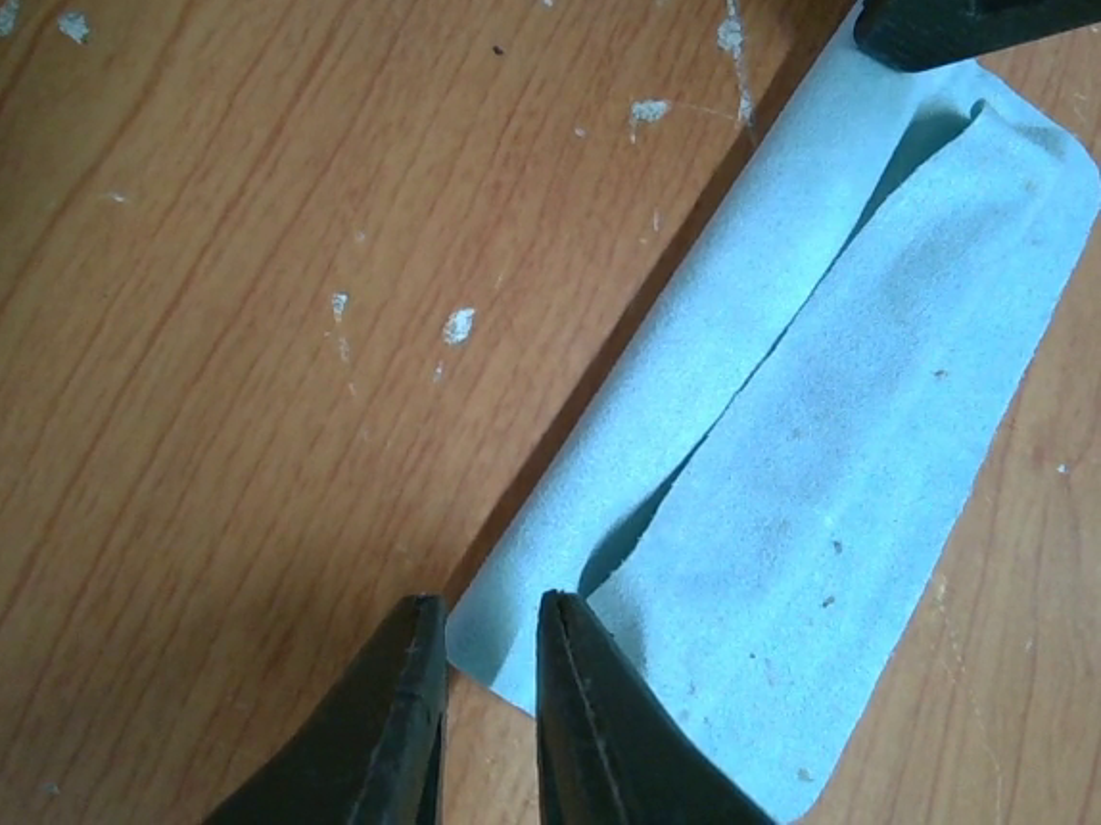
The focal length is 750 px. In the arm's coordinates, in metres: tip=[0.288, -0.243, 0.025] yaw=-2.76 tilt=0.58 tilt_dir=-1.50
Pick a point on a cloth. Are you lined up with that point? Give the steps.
Cloth: pixel (833, 423)
Spot straight below the gripper: (474, 619)
Gap right in the image ≈ 0.059 m
Gap up in the image ≈ 0.028 m
Image right, in the arm's axes = (cos(yaw), sin(yaw)) = (cos(-2.76), sin(-2.76)) = (-0.928, -0.372)
Image up, in the arm's axes = (-sin(yaw), cos(yaw)) = (0.372, -0.928)
Move = gap right × image right + gap up × image up = 0.059 × (-0.928, -0.372) + 0.028 × (0.372, -0.928) = (-0.044, -0.048) m
Target = tip + move = (0.288, -0.243) + (-0.044, -0.048) = (0.244, -0.291) m
Length of the move = √((-0.044)² + (-0.048)²) = 0.065 m
Lined up (within 0.02 m)? 0.065 ≥ 0.02, so no
